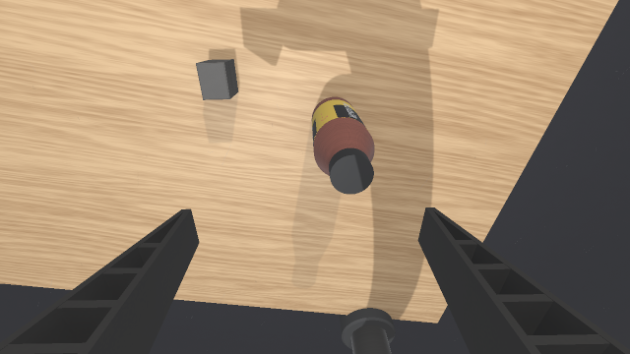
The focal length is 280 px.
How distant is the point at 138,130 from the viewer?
315 mm

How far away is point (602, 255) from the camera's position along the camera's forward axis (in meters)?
1.393

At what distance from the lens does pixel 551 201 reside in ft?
4.058

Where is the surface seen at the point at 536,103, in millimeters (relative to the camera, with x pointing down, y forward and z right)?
(-82, 314, 249)

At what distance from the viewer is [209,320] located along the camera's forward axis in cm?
153.0

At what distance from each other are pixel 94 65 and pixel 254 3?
0.174m

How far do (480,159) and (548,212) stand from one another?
4.159 feet

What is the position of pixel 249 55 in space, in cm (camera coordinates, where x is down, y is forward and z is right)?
(-12.3, 28.4, -6.6)

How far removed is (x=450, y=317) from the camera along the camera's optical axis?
1575 millimetres

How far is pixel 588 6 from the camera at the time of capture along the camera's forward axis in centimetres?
27.2

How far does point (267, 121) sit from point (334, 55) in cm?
10.0

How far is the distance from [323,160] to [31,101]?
325 millimetres

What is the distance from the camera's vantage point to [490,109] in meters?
0.316

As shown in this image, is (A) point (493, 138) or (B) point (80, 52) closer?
(B) point (80, 52)

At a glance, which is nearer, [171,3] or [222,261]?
[171,3]

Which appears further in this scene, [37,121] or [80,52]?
[37,121]

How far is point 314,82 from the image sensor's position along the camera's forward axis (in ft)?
0.975

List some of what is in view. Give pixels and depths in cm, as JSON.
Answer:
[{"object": "bottle", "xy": [343, 146], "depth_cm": 20.1}, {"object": "block", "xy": [218, 79], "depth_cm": 25.6}]
